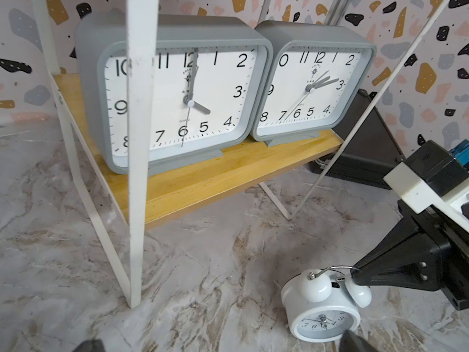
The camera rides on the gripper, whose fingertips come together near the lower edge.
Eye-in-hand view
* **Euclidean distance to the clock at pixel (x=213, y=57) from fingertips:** 17.8 cm
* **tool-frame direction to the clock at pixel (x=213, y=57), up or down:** up
